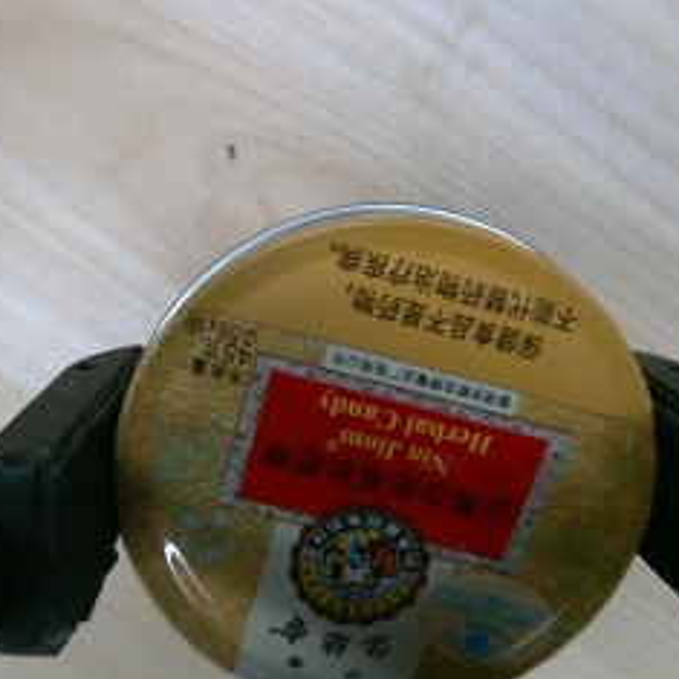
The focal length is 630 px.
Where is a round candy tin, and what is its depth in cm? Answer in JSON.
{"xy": [385, 452], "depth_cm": 6.8}
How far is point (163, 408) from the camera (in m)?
0.068
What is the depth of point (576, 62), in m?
0.129
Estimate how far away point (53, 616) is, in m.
0.065
